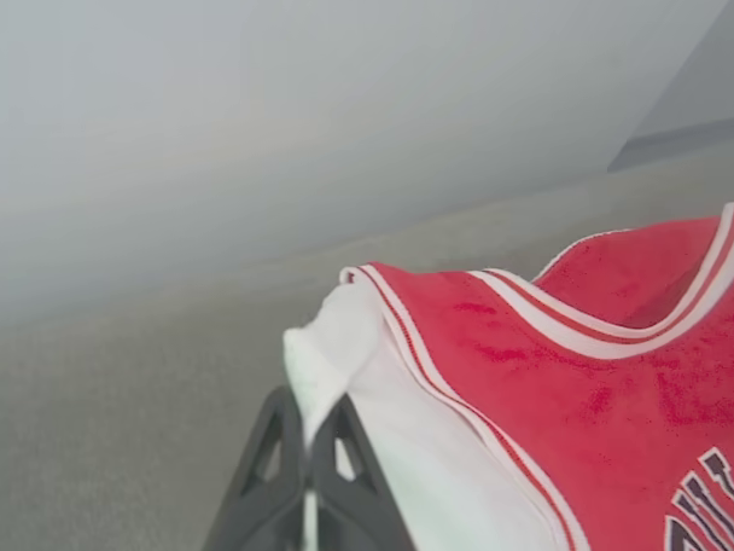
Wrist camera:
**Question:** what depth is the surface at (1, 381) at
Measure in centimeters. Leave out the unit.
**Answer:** 29.7

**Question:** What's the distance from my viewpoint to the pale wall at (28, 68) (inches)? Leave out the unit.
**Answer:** 13.0

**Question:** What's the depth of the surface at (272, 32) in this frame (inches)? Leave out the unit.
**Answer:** 14.8

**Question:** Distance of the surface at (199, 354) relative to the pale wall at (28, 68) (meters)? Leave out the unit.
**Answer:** 0.194

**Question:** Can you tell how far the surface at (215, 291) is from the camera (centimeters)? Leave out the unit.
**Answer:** 35.0

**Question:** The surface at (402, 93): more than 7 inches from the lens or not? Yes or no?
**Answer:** yes

